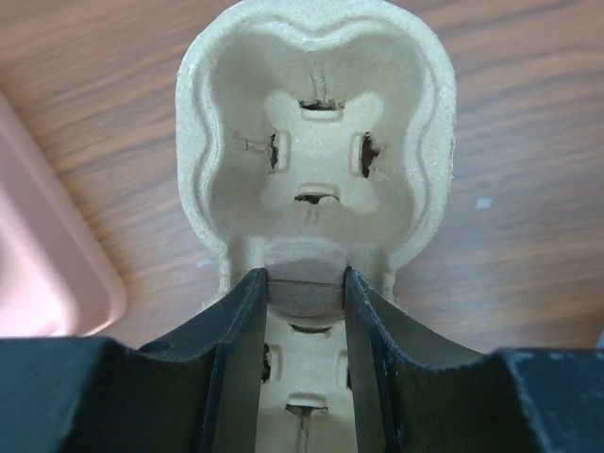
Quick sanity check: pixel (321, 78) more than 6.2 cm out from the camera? yes
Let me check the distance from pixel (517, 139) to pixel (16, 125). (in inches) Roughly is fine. 12 in
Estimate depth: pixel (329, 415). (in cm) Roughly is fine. 17 cm
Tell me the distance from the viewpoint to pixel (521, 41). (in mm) 189 mm
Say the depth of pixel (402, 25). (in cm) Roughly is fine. 12 cm
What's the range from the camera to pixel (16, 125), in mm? 241 mm
